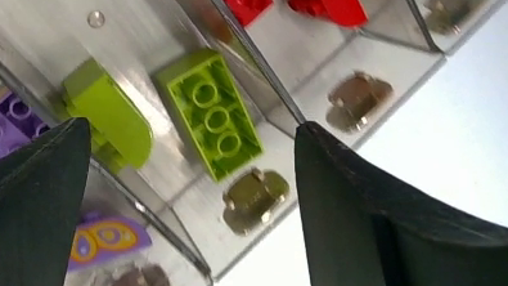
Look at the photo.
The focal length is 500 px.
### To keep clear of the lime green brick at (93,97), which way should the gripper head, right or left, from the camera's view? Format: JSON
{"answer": "right"}

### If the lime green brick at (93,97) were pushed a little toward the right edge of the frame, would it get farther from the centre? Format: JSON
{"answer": "no"}

